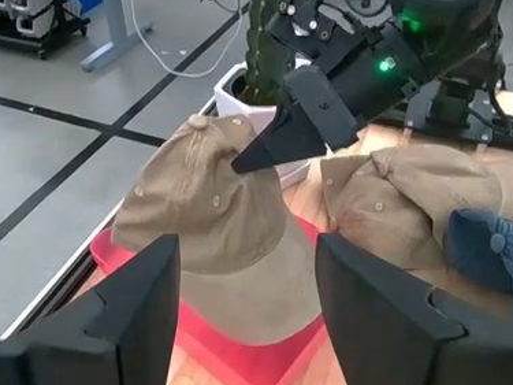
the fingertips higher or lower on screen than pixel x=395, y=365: Higher
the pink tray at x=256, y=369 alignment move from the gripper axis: Right: 3 cm and down: 27 cm
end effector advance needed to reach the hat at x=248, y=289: 22 cm
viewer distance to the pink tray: 44 cm
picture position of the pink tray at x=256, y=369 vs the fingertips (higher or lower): Lower
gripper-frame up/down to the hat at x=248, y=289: Down: 15 cm
